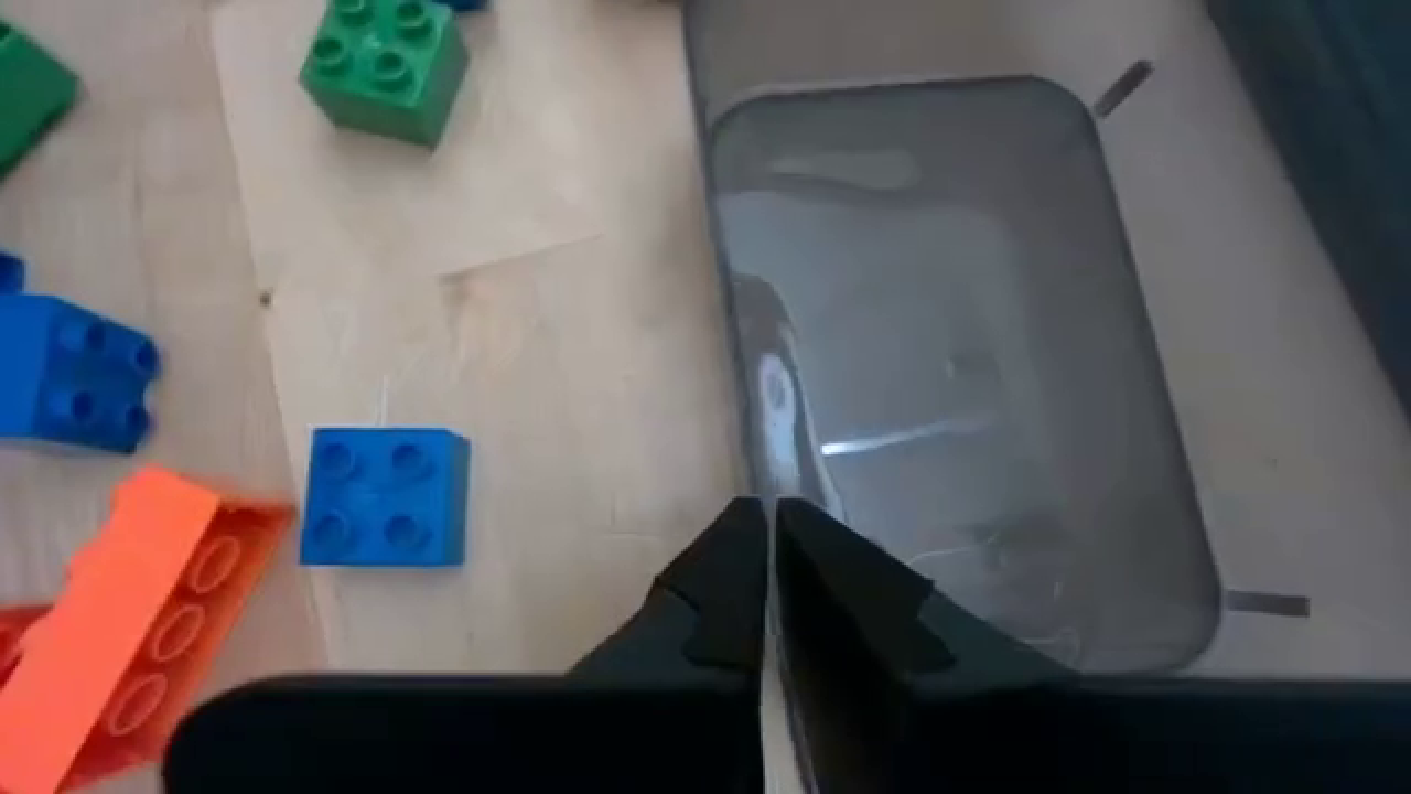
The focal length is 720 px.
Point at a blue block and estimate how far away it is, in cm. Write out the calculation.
Location: (389, 497)
Opposite edges: (385, 428), (385, 567)
Apparent size = 567 - 428 = 139 px
Actual size ≈ 3.2 cm
Depth = focal length · actual size / apparent size = 720 · 3.2 / 139 = 16.6 cm
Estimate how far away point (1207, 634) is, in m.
0.180
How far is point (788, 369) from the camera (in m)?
0.193
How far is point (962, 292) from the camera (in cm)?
20.1
